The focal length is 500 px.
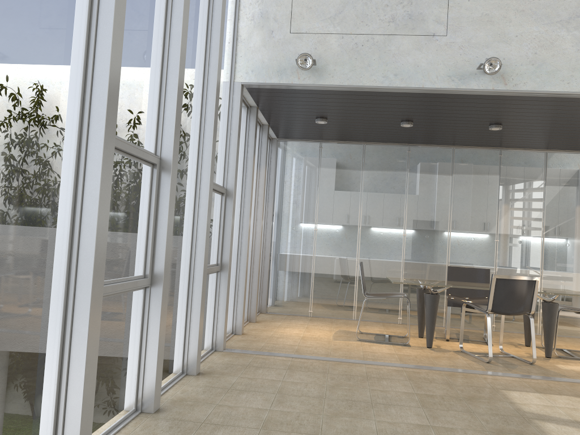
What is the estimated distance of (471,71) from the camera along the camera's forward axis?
4843 mm

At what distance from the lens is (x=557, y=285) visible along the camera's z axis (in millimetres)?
7274

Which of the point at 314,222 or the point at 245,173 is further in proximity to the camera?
the point at 314,222

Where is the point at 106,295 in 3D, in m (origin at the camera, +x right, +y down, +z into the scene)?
(-0.97, 0.41, 2.65)

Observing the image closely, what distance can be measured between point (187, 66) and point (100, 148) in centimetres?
166

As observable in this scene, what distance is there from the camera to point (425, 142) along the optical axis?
290 inches

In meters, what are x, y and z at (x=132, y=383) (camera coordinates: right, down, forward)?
(-0.96, 1.02, 3.08)

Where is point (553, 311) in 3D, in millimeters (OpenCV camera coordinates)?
(2948, 1054, 5616)

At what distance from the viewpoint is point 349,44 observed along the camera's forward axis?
498cm

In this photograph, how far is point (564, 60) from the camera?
4.76 meters

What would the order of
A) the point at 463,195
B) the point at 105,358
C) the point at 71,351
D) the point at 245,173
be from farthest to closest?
the point at 463,195
the point at 245,173
the point at 105,358
the point at 71,351

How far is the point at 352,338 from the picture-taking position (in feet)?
19.9

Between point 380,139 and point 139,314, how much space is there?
16.7 feet

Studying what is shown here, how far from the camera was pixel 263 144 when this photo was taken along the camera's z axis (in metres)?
6.89

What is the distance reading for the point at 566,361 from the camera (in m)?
5.51

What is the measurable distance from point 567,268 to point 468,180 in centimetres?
187

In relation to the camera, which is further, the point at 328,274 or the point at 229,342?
the point at 328,274

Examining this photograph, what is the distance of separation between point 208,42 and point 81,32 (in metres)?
2.01

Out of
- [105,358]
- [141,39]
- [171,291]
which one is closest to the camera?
[105,358]

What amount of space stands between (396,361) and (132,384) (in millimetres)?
2842

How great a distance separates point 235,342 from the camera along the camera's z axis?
5.43 m

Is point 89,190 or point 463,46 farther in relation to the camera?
point 463,46

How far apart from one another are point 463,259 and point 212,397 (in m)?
5.04
